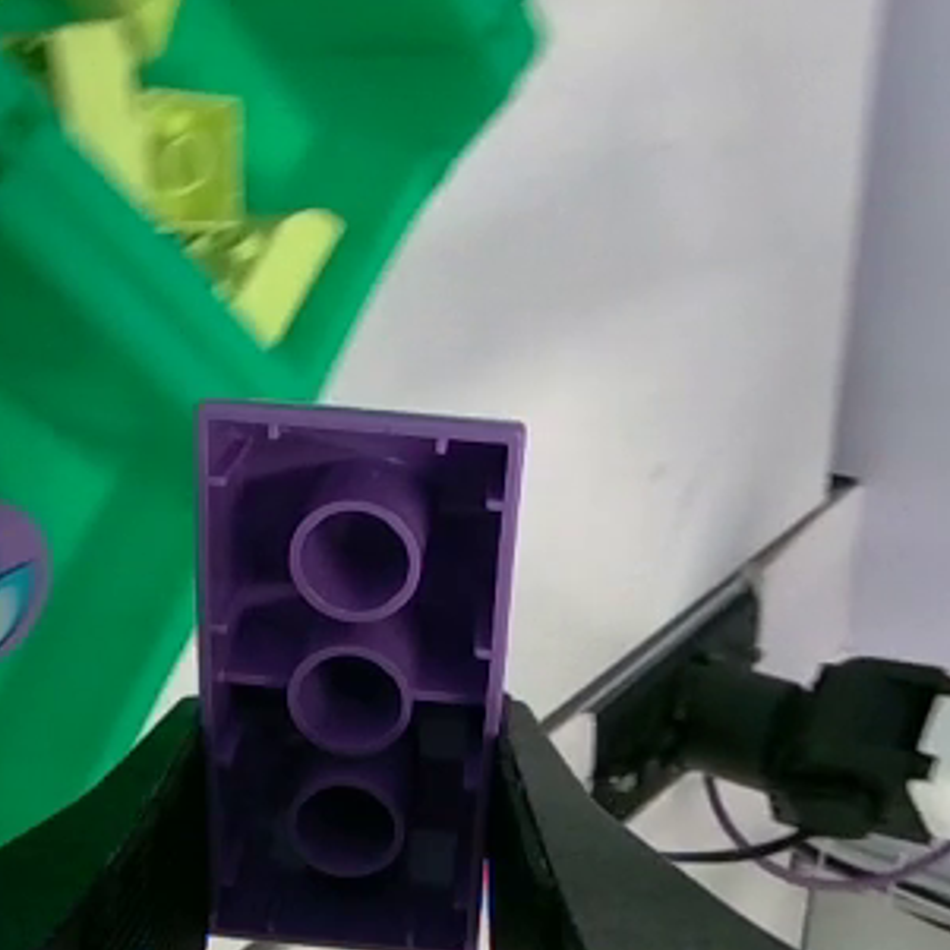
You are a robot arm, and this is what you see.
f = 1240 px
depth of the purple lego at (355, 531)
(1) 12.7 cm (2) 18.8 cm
1
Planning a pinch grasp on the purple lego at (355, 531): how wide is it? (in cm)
3.1 cm
